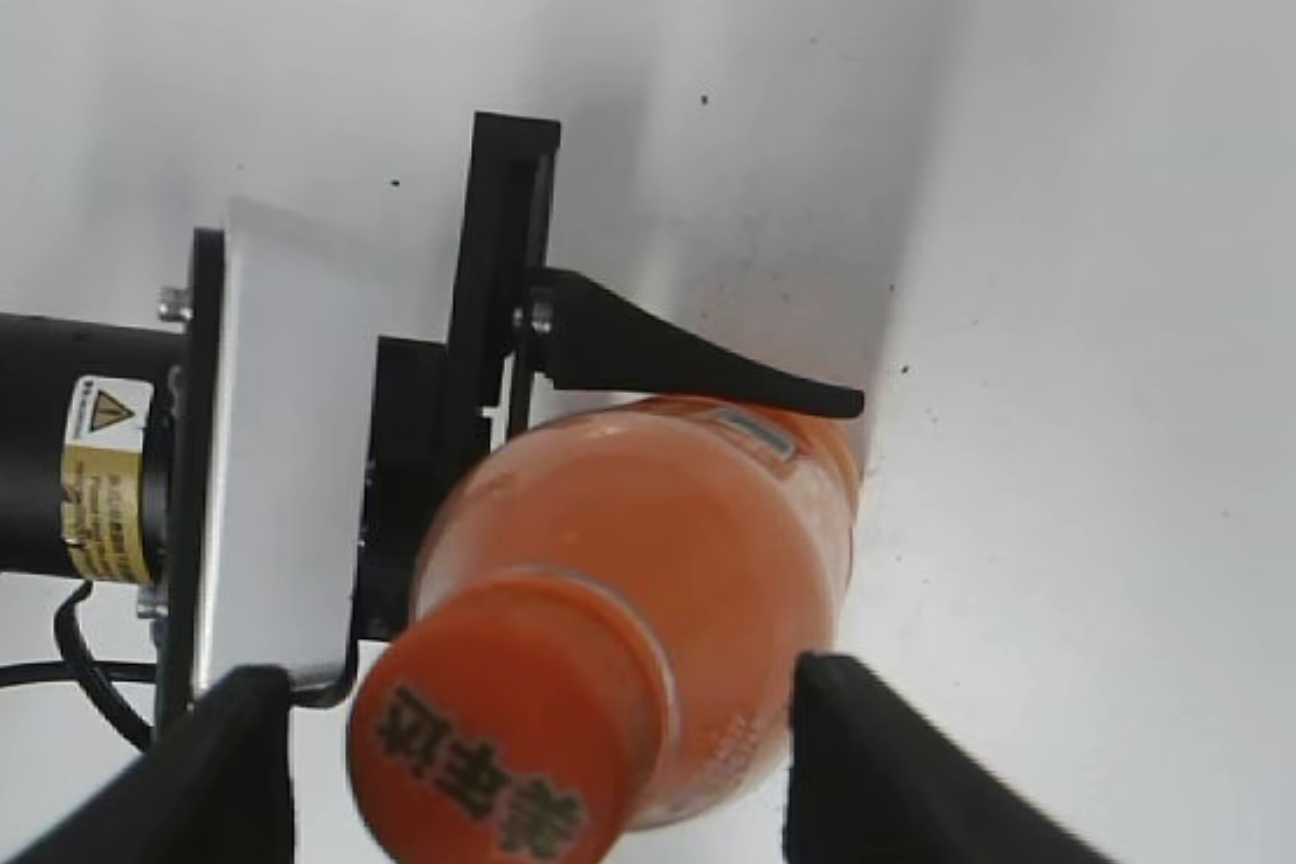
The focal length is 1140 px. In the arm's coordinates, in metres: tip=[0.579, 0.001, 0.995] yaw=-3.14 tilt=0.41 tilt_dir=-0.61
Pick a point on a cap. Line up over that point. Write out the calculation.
Cap: at (498, 774)
Spot straight below the gripper: (542, 746)
Gap right in the picture ≈ 0.000 m
Gap up in the picture ≈ 0.003 m
Picture right, in the arm's axes = (cos(yaw), sin(yaw)) = (cos(-3.14), sin(-3.14)) = (-1.000, -0.002)
Picture up, in the arm's axes = (-sin(yaw), cos(yaw)) = (0.002, -1.000)
Move = gap right · picture right + gap up · picture up = 0.000 · (-1.000, -0.002) + 0.003 · (0.002, -1.000) = (0.000, -0.003) m
Goal = tip + move = (0.579, 0.001) + (0.000, -0.003) = (0.579, -0.002) m
Length of the move = √(0.000² + (-0.003)²) = 0.003 m
Lined up before the move (within 0.02 m)? 0.003 < 0.02, so yes
